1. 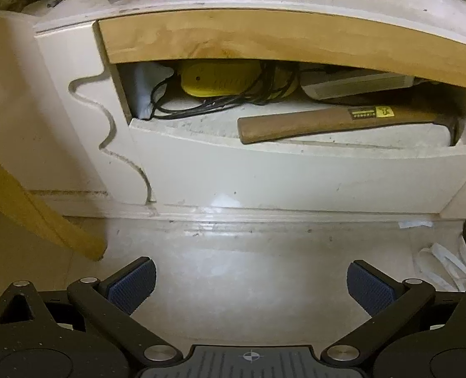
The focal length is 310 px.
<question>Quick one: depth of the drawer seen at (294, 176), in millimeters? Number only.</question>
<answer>374</answer>
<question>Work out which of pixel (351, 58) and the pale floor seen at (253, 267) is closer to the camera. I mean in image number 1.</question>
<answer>pixel (351, 58)</answer>
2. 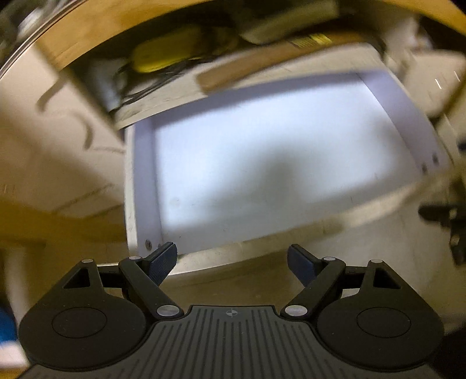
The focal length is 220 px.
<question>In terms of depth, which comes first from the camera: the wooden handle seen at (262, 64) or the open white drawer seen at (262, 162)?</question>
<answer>wooden handle</answer>
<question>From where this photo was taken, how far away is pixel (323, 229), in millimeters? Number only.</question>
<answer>167</answer>
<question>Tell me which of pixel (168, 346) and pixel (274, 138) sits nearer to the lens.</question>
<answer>pixel (168, 346)</answer>
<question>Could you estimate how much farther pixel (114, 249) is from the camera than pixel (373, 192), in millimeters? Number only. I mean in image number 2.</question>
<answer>142</answer>
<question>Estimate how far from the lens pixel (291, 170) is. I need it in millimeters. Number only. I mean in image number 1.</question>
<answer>367</answer>
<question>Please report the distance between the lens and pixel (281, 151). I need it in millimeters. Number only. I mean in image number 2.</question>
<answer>290</answer>
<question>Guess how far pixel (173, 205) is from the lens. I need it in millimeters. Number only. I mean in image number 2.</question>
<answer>285</answer>
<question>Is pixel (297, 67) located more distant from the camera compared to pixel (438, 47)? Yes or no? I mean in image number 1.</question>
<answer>Yes.</answer>
